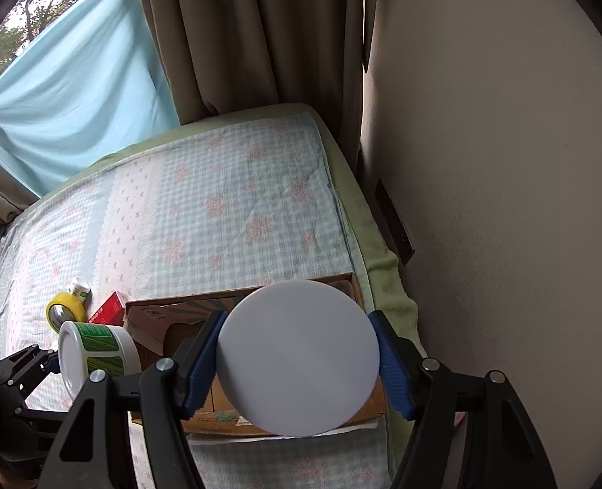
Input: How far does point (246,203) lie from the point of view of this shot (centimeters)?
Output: 46 cm
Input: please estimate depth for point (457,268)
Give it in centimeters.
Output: 41 cm
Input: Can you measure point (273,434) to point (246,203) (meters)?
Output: 0.39 m
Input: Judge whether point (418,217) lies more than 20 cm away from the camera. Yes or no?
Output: yes
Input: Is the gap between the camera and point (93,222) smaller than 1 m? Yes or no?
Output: yes
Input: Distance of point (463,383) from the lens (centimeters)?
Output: 7 cm
